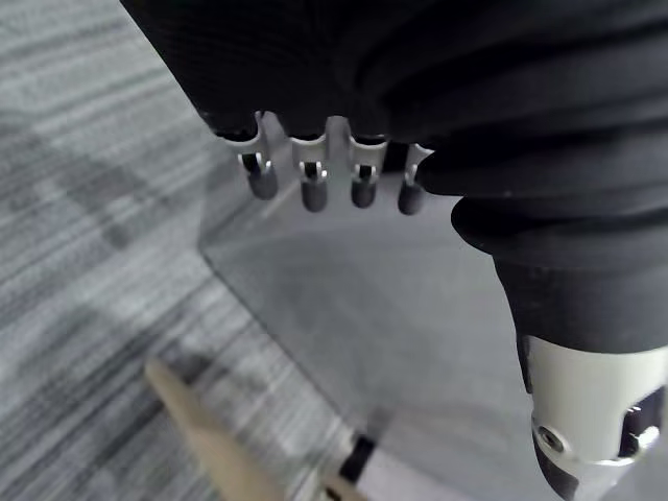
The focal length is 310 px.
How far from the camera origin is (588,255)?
6.0 cm

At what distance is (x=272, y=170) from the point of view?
0.553 feet

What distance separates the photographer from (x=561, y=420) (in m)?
0.10

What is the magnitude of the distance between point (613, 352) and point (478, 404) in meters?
0.21

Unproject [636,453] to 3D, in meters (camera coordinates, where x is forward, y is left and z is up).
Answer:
(0.106, -0.100, -0.065)

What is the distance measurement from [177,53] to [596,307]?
11.9 centimetres

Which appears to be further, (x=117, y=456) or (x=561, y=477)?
(x=117, y=456)

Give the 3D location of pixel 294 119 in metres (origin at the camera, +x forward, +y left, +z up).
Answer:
(0.107, 0.016, 0.048)

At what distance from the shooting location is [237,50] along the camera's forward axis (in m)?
0.08

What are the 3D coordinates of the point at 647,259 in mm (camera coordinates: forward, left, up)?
(60, -59, 1)

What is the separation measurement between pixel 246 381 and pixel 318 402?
170 mm

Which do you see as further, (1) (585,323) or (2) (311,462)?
(2) (311,462)

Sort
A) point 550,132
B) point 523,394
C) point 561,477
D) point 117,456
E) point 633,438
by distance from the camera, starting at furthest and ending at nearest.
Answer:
point 117,456
point 523,394
point 561,477
point 633,438
point 550,132

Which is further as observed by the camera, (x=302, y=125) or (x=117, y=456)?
(x=117, y=456)

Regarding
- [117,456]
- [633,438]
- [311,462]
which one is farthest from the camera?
[311,462]

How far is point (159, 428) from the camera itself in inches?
17.32

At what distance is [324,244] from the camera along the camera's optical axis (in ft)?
0.82

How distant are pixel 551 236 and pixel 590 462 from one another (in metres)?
0.11

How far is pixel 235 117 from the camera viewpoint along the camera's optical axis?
105 mm

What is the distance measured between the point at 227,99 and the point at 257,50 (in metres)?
0.02

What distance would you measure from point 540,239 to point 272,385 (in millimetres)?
571

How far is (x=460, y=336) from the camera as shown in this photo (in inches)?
8.41

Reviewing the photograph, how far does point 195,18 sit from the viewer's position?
0.230ft
